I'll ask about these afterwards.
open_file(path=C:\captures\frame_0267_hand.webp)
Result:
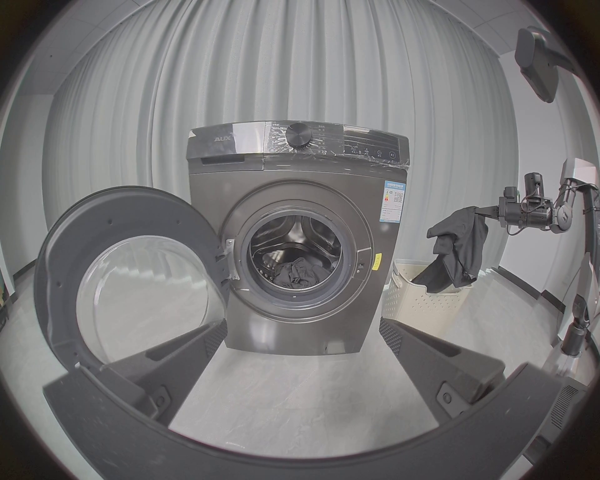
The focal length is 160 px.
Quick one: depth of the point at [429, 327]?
Roughly 591 mm from the viewpoint.
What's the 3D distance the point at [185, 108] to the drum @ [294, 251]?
About 1075 mm apart.
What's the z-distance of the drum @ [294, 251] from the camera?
It's 769 mm away.
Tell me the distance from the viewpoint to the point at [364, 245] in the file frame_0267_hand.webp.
447 mm.
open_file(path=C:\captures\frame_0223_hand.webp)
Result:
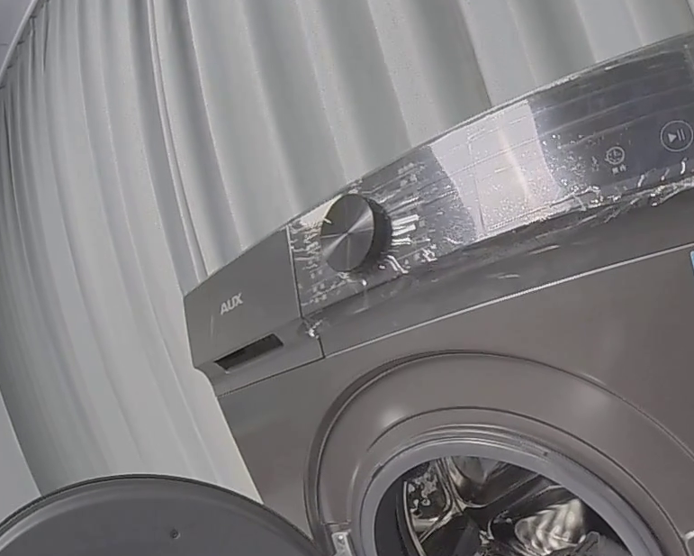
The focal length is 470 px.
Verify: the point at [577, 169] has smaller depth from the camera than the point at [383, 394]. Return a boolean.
True
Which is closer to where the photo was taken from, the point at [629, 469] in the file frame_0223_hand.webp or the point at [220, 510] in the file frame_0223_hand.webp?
The point at [629, 469] in the file frame_0223_hand.webp.
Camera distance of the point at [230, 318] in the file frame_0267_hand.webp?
I'd say 535 mm.
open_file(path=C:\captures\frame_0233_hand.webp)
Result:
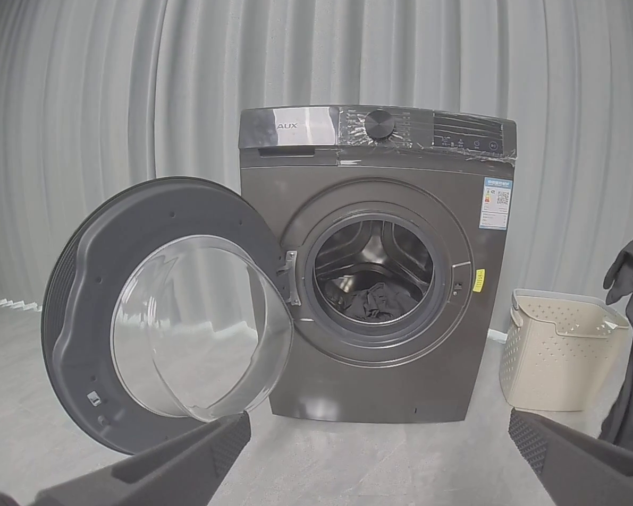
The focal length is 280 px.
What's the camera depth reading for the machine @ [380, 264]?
Maybe 903 mm.
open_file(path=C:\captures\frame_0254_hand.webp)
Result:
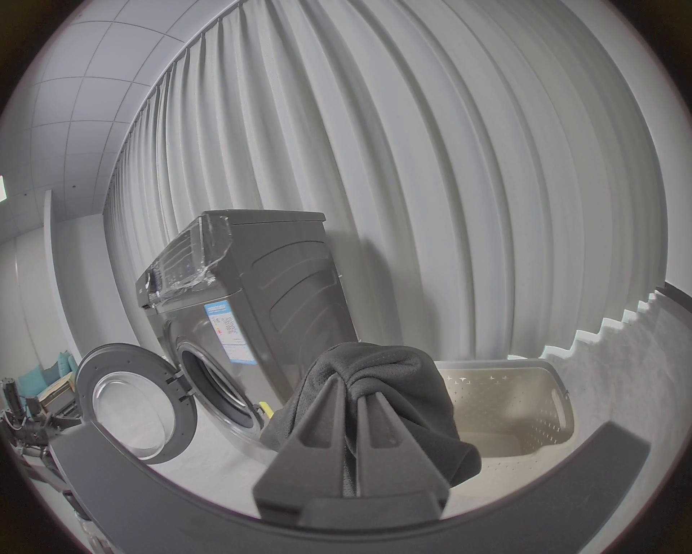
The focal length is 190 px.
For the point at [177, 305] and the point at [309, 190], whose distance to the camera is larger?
The point at [309, 190] lies farther out.
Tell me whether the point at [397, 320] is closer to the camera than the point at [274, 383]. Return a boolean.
False
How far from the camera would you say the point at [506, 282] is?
That's 565 mm.
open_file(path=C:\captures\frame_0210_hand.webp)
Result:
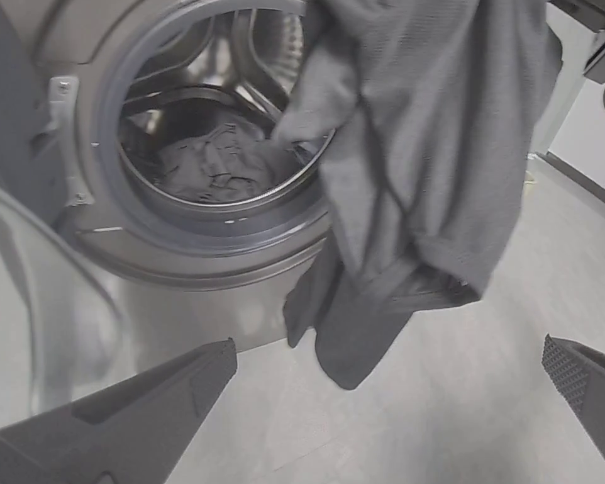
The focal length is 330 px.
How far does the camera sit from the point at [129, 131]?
The point at [129, 131] sits about 570 mm away.
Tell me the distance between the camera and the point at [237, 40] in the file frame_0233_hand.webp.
Estimated at 976 mm.
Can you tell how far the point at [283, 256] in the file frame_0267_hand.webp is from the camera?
The depth is 780 mm.
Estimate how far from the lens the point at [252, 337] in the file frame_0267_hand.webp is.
568 mm, roughly.
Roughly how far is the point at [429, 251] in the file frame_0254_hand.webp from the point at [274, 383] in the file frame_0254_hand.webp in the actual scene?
Looks like 653 mm.
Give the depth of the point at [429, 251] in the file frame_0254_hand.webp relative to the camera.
It's roughly 676 mm from the lens.
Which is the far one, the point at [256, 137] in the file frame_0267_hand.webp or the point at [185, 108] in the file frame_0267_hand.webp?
The point at [185, 108] in the file frame_0267_hand.webp sits farther back.
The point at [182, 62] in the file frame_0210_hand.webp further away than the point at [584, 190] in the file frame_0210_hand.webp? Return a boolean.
False
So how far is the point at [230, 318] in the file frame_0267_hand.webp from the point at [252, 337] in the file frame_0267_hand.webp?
Roughly 120 mm in a straight line.
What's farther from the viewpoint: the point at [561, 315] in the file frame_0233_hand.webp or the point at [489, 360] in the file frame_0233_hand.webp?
I'd go with the point at [489, 360] in the file frame_0233_hand.webp.
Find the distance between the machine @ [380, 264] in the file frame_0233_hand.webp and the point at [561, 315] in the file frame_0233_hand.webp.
About 716 mm, straight-line.
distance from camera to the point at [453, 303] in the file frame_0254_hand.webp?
It's about 672 mm away.
